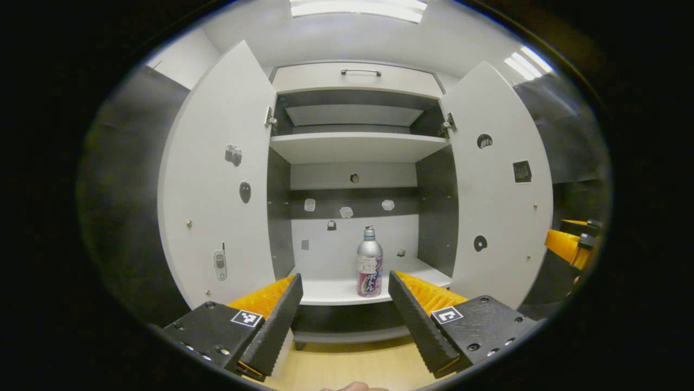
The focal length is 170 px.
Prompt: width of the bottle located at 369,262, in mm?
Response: 59 millimeters

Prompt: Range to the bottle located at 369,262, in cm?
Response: 35 centimeters

